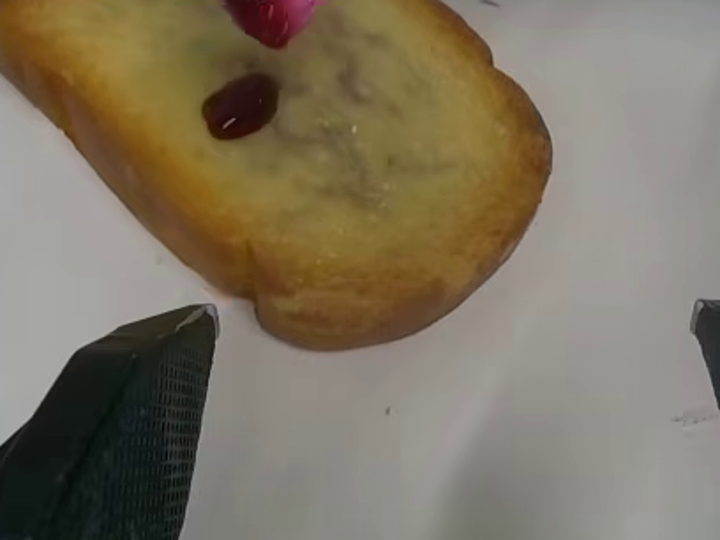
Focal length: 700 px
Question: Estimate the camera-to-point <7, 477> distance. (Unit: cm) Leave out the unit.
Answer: 6.4

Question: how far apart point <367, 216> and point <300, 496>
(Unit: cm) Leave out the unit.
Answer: 6.3

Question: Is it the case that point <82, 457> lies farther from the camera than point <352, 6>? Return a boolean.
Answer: false

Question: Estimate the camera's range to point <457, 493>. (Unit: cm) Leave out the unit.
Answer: 14.8

